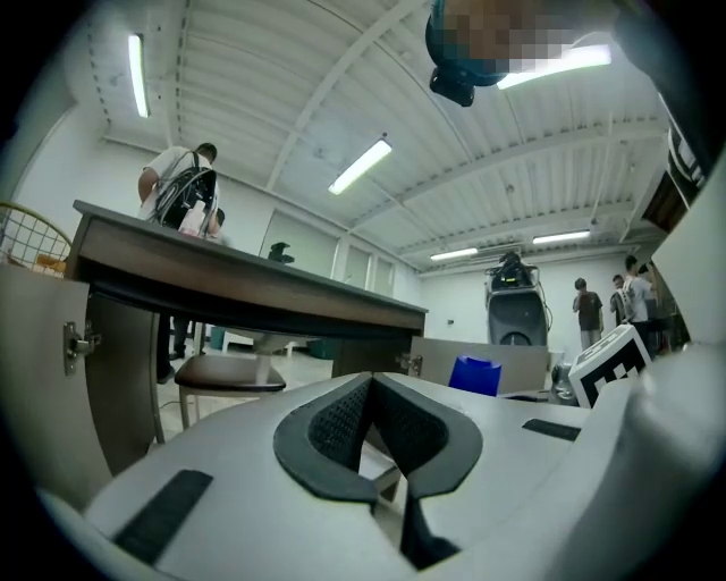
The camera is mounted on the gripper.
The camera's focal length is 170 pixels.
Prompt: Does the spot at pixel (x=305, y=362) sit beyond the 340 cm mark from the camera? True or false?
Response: False

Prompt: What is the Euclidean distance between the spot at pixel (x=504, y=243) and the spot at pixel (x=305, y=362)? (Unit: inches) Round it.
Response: 177

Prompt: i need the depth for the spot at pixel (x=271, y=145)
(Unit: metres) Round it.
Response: 1.77

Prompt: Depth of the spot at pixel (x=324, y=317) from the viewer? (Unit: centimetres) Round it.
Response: 28

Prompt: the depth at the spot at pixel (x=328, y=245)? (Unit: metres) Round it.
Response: 3.49

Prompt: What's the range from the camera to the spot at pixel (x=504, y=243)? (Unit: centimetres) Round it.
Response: 315

